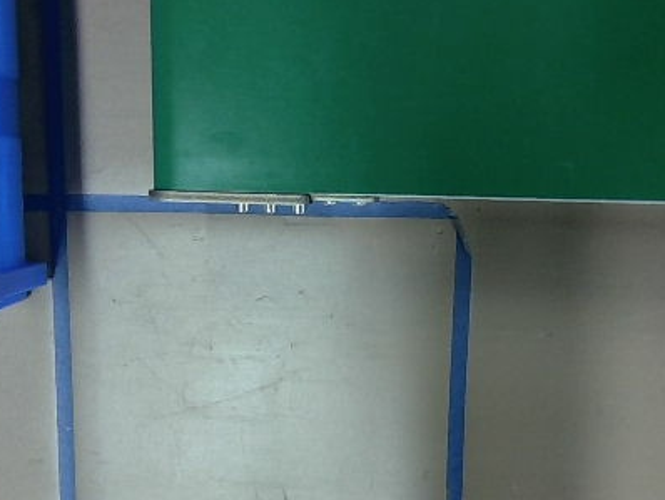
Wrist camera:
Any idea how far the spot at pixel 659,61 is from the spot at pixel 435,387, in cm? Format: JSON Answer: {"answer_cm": 22.0}
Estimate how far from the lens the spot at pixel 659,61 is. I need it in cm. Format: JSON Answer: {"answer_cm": 37.2}
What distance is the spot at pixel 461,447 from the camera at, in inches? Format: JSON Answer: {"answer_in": 18.4}
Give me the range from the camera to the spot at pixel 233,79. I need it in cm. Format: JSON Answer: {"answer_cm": 38.5}
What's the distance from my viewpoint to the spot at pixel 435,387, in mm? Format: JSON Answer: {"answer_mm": 464}
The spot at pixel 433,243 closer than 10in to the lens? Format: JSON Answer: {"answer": false}
